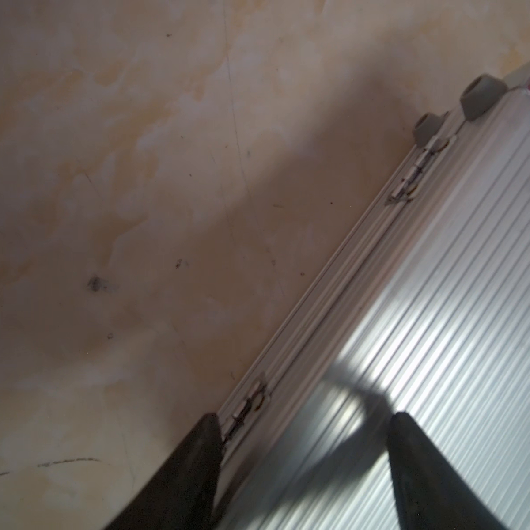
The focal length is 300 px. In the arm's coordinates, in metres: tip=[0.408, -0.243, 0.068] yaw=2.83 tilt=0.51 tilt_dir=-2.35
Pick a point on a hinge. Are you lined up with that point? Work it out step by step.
Hinge: pixel (249, 406)
Going straight down, the gripper lands at: (300, 429)
Offset right in the image ~ -0.016 m
Offset up in the image ~ 0.003 m
Image right, in the arm's axes = (cos(yaw), sin(yaw)) = (cos(2.83), sin(2.83)) = (-0.952, 0.307)
Image up, in the arm's axes = (-sin(yaw), cos(yaw)) = (-0.307, -0.952)
Move = offset right * image right + offset up * image up = -0.016 * (-0.952, 0.307) + 0.003 * (-0.307, -0.952) = (0.014, -0.008) m
Target = tip + move = (0.408, -0.243) + (0.014, -0.008) = (0.422, -0.251) m
Length of the move = sqrt(0.014**2 + (-0.008)**2) = 0.016 m
Lined up (within 0.02 m)? 0.016 < 0.02, so yes
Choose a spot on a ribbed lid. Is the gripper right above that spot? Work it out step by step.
Ribbed lid: pixel (518, 298)
Going straight down, the gripper lands at: (300, 429)
Offset right in the image ~ 0.075 m
Offset up in the image ~ 0.038 m
Image right, in the arm's axes = (cos(yaw), sin(yaw)) = (cos(2.83), sin(2.83)) = (-0.952, 0.307)
Image up, in the arm's axes = (-sin(yaw), cos(yaw)) = (-0.307, -0.952)
Move = offset right * image right + offset up * image up = 0.075 * (-0.952, 0.307) + 0.038 * (-0.307, -0.952) = (-0.083, -0.013) m
Target = tip + move = (0.408, -0.243) + (-0.083, -0.013) = (0.325, -0.256) m
Length of the move = sqrt((-0.083)**2 + (-0.013)**2) = 0.084 m
Lined up (within 0.02 m)? 0.084 >= 0.02, so no
